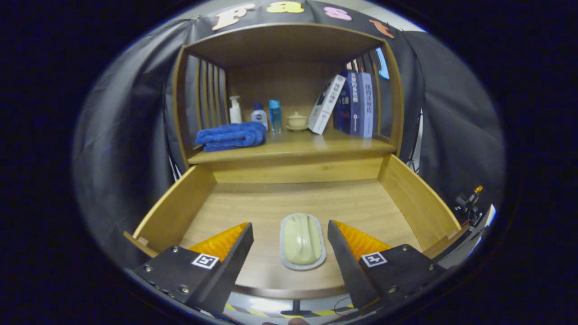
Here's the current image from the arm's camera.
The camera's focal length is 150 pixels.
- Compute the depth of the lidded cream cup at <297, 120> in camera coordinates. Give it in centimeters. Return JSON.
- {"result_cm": 50.7}
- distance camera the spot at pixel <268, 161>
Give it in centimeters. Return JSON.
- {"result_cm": 37.4}
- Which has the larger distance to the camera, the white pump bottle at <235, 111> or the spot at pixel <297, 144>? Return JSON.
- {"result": "white pump bottle at <235, 111>"}
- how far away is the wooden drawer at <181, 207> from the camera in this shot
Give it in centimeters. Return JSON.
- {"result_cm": 24.1}
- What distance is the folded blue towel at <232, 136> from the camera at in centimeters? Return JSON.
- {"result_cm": 33.8}
